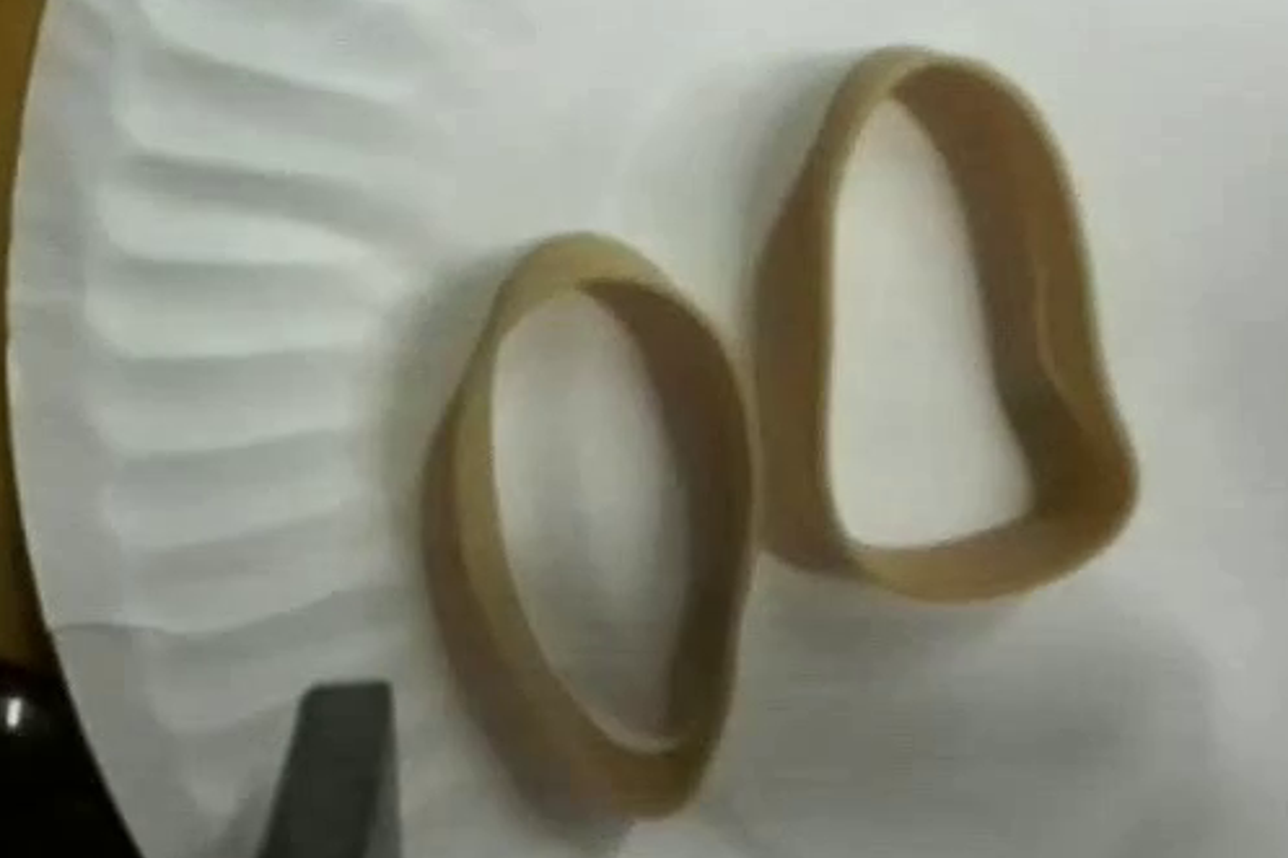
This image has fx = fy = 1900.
the short curled tan strip at column 978, row 117 longest dimension: 5.3 centimetres
the short curled tan strip at column 978, row 117 width, estimated: 3.2 centimetres
the short curled tan strip at column 978, row 117 z distance from camera: 17.1 centimetres
